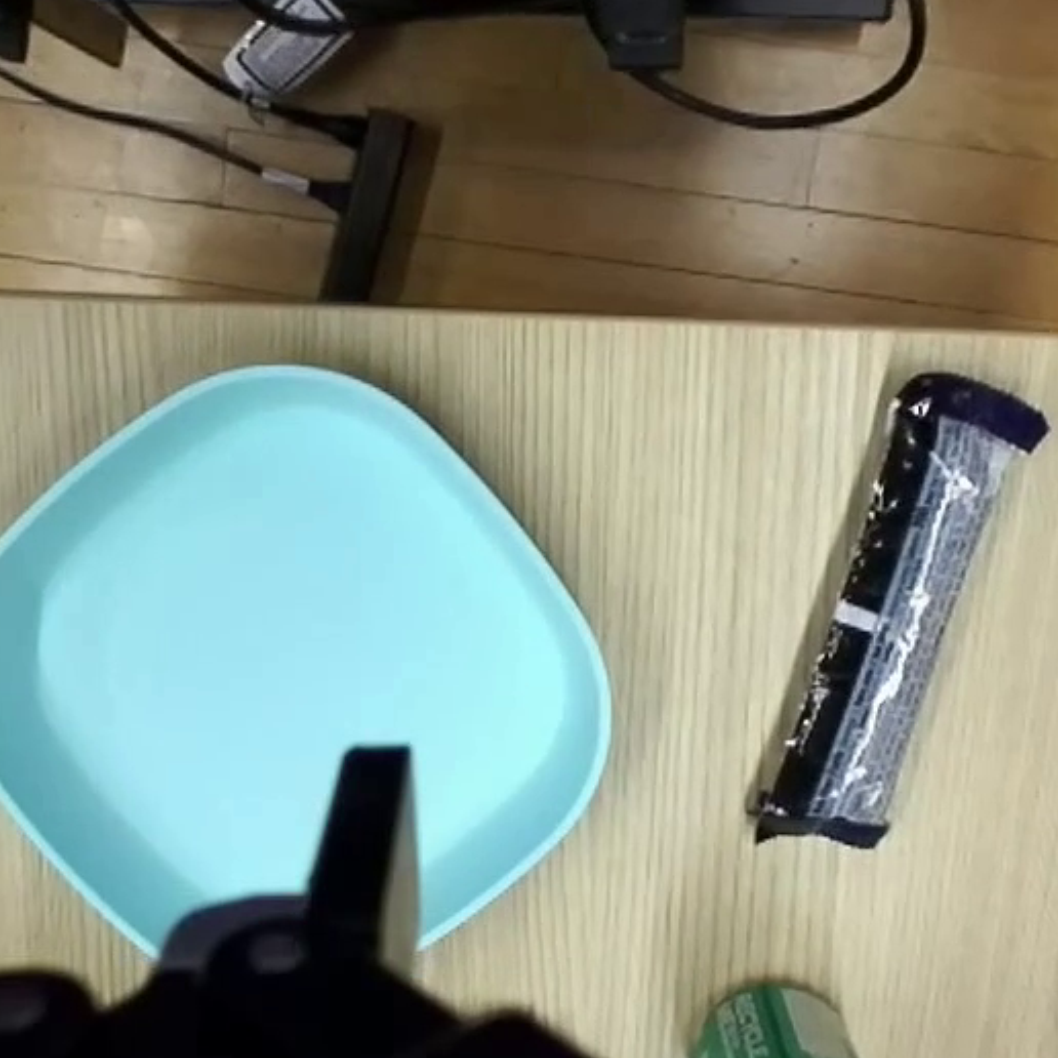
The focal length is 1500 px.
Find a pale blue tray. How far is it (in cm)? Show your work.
Pixel: (265, 597)
Edges: (58, 865), (500, 506)
Size in the image = √((500 − 58)² + (865 − 506)²) = 569 px
Actual size ≈ 18.4 cm
Distance = focal length × actual size / size in the image = 1500 × 18.4 / 569 = 48.5 cm
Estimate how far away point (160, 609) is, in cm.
49.0
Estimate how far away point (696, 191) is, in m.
1.164
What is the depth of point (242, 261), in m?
1.181
